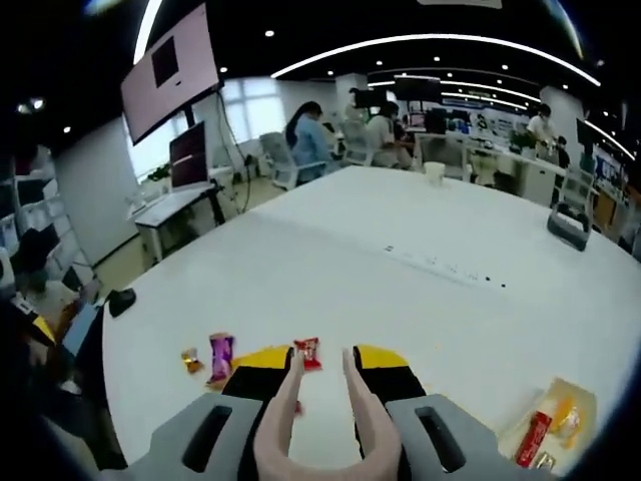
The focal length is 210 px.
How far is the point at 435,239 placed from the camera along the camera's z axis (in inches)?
15.65

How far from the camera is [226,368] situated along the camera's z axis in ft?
0.68

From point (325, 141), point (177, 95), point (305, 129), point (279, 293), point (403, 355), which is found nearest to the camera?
point (403, 355)

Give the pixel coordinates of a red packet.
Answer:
(306, 351)

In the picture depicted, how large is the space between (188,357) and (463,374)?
353mm

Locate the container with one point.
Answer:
[576,398]

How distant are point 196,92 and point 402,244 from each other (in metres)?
0.69

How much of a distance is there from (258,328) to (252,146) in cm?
510.0

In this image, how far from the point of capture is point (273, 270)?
38.8 centimetres

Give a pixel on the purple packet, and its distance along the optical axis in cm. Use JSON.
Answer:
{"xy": [219, 353], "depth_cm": 22.4}

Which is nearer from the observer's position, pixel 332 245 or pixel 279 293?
pixel 279 293

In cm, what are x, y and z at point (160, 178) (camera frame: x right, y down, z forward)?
(-183.0, -78.0, 177.5)

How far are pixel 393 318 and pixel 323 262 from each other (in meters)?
0.17

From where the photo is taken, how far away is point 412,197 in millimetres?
591

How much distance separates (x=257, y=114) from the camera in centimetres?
418.6

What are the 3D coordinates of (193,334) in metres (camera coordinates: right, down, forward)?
(-0.206, 0.136, 0.272)

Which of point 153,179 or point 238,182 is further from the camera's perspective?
point 238,182

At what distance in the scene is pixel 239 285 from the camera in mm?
362

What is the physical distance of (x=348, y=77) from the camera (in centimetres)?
451.2

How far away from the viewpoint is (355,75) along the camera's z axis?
4354mm
